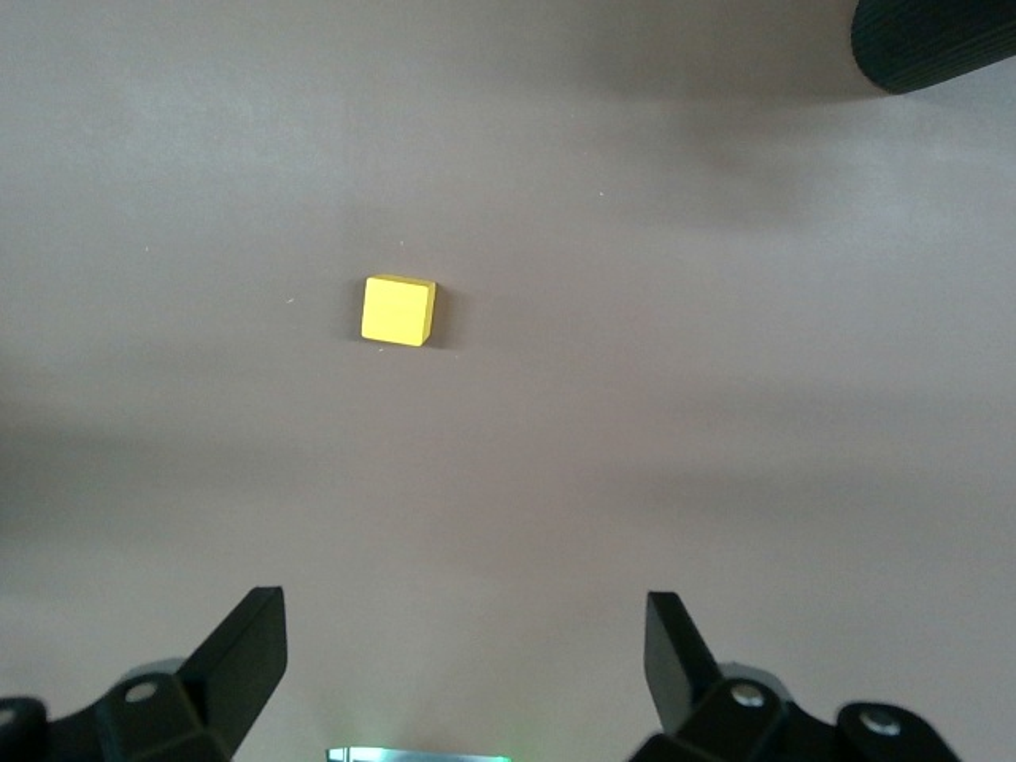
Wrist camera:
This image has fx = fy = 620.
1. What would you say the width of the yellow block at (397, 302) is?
Something like 2.1 in.
